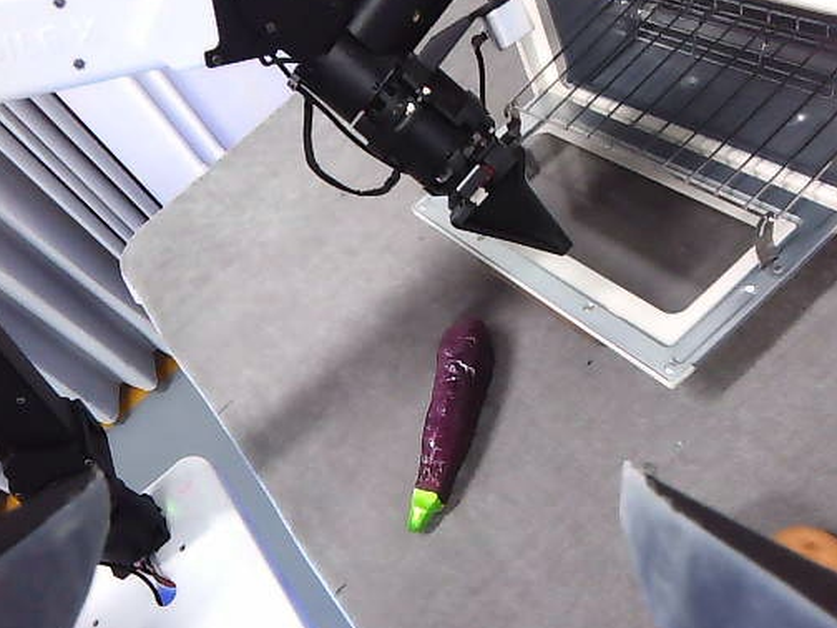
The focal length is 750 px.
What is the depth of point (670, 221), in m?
0.597
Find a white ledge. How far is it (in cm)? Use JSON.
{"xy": [248, 615], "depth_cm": 56.5}
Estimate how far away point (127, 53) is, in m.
0.365
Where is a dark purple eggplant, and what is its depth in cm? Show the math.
Pixel: (454, 409)
Endpoints: (432, 524), (474, 317)
Size in the image = √((474 − 432)² + (524 − 317)²) = 211 px
True size ≈ 16.1 cm
Distance from the camera = focal length × true size / size in the image = 750 × 16.1 / 211 = 57.2 cm
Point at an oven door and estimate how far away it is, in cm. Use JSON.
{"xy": [611, 304], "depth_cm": 52.3}
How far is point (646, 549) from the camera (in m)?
0.120
